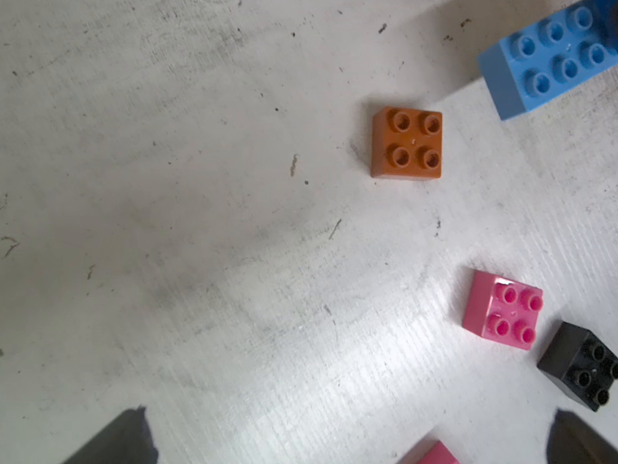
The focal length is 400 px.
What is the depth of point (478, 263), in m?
0.229
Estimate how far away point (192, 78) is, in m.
0.192
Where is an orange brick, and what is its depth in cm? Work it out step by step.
Pixel: (409, 144)
Endpoints: (371, 141), (442, 145)
Size in pixels = √((442 - 371)² + (145 - 141)²) = 71 px
Real size ≈ 3.5 cm
Distance = focal length × real size / size in pixels = 400 × 3.5 / 71 = 19.7 cm
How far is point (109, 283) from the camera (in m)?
0.181
